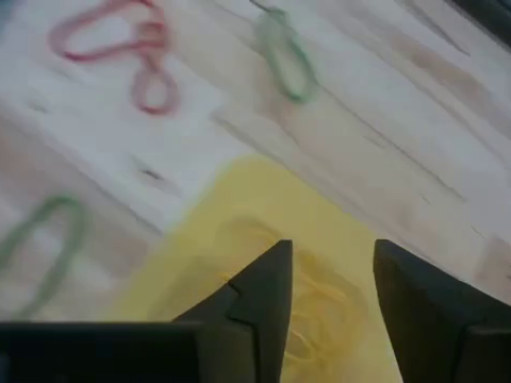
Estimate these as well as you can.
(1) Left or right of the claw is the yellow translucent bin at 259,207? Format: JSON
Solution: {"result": "left"}
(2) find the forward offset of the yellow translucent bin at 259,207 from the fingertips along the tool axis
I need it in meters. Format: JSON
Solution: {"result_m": 0.107}
